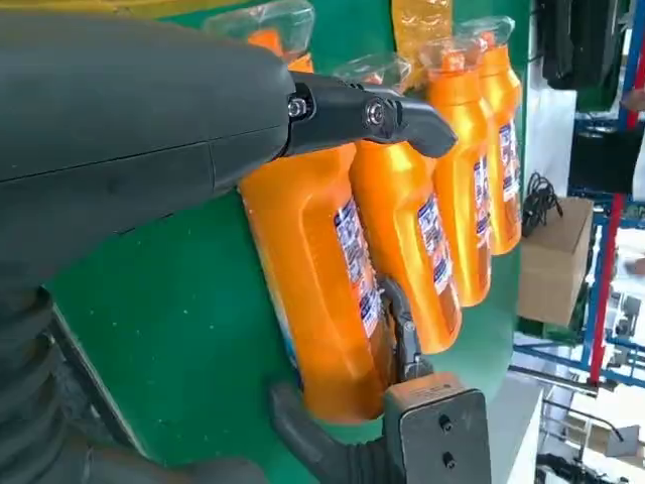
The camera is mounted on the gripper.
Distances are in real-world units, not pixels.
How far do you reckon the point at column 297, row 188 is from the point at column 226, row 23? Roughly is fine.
about 4 inches

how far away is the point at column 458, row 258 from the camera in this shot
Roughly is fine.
about 18 inches

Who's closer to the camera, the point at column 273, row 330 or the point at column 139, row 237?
the point at column 139, row 237

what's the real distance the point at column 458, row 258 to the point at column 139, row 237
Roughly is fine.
about 13 inches

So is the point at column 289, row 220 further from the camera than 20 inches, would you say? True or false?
false

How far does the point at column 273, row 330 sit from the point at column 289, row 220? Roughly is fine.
about 4 inches

